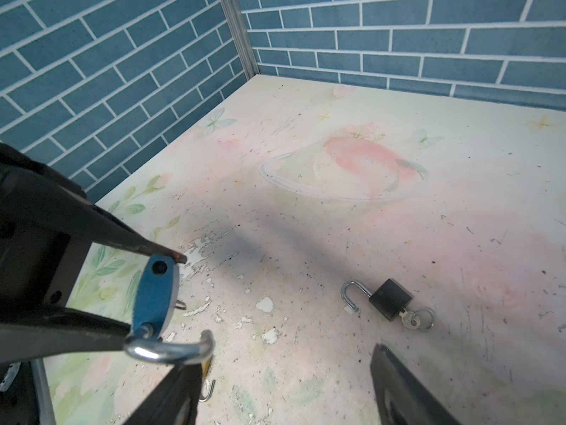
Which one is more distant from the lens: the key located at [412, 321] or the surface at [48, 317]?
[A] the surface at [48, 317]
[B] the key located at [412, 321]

[B]

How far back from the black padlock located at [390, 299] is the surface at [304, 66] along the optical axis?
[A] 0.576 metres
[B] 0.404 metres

[B]

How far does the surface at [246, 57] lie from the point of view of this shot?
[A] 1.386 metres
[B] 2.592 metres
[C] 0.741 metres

[C]

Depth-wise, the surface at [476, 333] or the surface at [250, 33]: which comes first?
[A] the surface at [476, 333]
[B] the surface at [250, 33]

[A]

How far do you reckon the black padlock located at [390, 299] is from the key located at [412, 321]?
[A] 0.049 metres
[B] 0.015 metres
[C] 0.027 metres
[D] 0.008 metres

[C]

